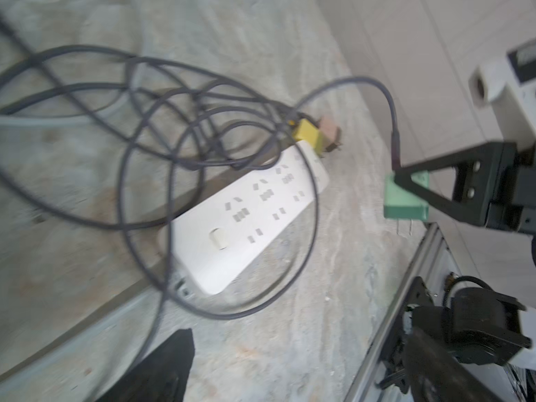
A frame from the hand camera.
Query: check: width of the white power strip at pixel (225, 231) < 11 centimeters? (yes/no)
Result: yes
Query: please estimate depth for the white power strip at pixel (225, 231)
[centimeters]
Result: About 21.7 centimeters.
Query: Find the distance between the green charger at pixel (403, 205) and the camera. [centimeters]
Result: Looks like 24.4 centimeters.
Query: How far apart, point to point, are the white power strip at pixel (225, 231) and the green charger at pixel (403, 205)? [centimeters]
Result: It comes to 18.2 centimeters.
